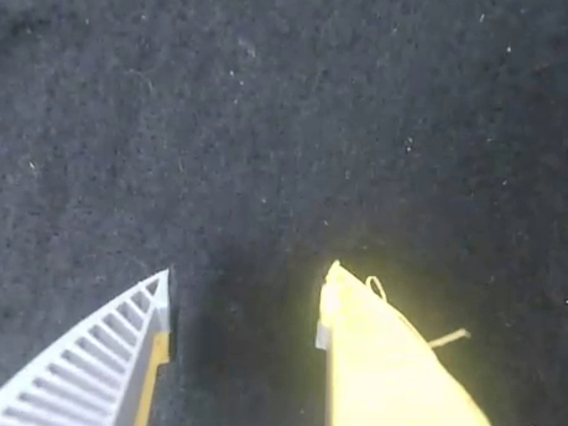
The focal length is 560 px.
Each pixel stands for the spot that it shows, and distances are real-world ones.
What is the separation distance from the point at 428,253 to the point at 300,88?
5.2cm

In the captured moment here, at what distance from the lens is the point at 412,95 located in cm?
14.2

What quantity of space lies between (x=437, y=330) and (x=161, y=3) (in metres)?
0.10

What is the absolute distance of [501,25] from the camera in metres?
0.14

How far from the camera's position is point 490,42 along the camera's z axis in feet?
0.48

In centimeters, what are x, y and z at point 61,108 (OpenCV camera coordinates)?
(-5.3, -2.5, 13.0)

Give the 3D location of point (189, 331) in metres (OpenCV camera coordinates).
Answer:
(-0.023, 0.029, 0.136)

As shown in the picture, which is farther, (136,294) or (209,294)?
(209,294)

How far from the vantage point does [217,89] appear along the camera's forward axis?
0.444 feet

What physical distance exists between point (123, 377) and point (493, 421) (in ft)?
0.32

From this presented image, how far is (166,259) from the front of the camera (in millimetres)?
134

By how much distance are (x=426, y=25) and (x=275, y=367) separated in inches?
3.62

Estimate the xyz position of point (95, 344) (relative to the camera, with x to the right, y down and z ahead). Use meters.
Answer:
(-0.034, 0.024, 0.099)

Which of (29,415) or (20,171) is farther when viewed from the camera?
(20,171)

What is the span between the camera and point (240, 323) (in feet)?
0.45

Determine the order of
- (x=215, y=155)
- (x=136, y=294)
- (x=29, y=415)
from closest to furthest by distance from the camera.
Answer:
(x=29, y=415)
(x=136, y=294)
(x=215, y=155)

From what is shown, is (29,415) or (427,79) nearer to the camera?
(29,415)

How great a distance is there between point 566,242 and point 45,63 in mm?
135

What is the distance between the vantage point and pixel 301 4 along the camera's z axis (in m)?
0.14

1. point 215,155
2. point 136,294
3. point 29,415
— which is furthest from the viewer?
point 215,155

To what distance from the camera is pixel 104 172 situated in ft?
0.43

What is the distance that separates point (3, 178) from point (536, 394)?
5.56 inches

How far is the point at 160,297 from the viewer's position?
0.12 metres
